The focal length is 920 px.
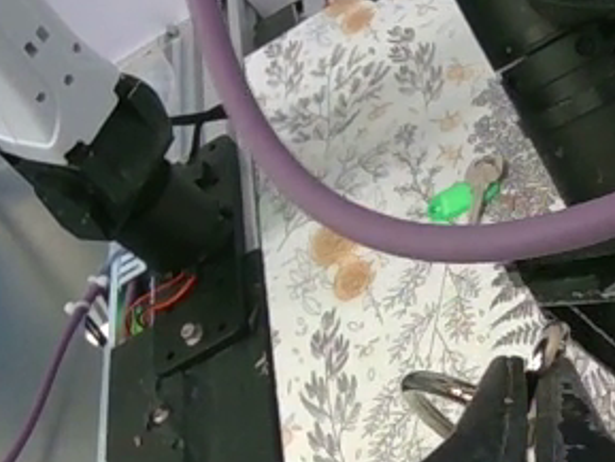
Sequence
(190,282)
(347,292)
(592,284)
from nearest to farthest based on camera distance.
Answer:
1. (592,284)
2. (347,292)
3. (190,282)

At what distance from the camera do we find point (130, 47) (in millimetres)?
932

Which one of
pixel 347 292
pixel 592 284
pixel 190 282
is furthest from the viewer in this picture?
pixel 190 282

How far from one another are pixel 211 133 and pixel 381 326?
0.287 metres

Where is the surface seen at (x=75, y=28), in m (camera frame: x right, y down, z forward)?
(-0.201, -0.183, 0.916)

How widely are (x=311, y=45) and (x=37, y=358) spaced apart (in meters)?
0.310

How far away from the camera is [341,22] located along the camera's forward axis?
75.6 cm

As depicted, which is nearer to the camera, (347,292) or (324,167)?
(347,292)

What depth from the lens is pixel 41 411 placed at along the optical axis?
67.5 cm

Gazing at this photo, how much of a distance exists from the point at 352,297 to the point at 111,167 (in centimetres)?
15.7

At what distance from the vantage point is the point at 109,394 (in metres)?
0.643

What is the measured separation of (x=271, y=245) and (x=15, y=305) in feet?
0.810

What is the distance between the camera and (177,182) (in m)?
0.634

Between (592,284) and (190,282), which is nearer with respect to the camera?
(592,284)

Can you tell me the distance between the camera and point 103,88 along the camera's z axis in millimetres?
567

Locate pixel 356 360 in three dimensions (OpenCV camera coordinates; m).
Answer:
(0.029, 0.074, 0.531)

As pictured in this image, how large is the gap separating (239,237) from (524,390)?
541 mm

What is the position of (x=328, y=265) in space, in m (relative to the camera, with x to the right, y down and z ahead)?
(0.015, 0.022, 0.592)

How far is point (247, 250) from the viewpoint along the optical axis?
65.0 cm

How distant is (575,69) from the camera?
0.275 meters

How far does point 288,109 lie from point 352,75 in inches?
2.27

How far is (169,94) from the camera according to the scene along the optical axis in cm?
83.0

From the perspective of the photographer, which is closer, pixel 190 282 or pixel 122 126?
pixel 122 126
